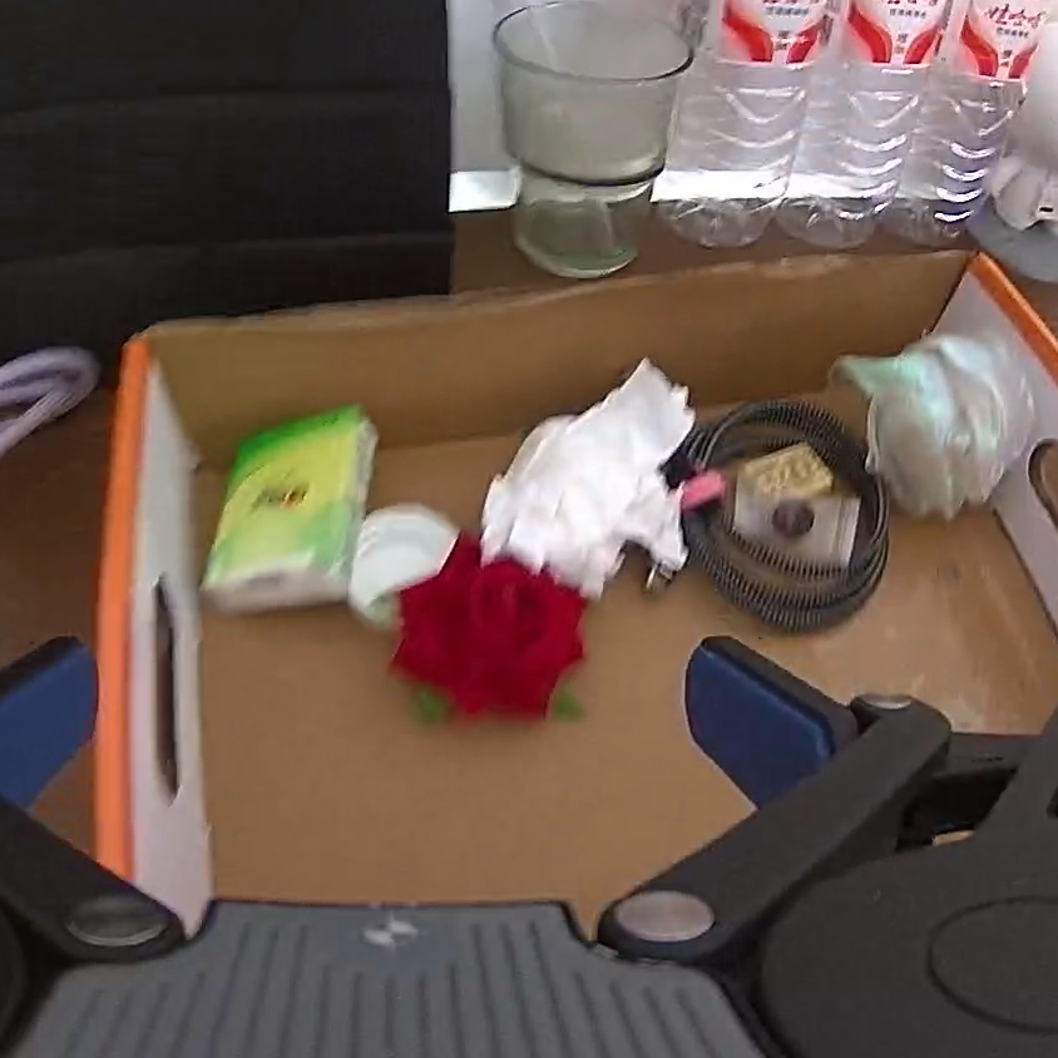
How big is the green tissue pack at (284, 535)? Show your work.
Real size ≈ 6.9 cm
Endpoints: (268, 609), (311, 415)
Size in pixels = √((311 - 268)² + (609 - 415)²) = 199 px
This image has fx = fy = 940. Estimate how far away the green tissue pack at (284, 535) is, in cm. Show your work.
Distance = focal length × real size / size in pixels = 940 × 6.9 / 199 = 32.6 cm
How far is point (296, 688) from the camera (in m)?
0.29
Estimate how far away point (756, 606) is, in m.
0.29
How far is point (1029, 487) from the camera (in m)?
0.29
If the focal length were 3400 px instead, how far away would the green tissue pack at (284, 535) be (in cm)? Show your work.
Distance = focal length × real size / size in pixels = 3400 × 6.9 / 199 = 117.9 cm
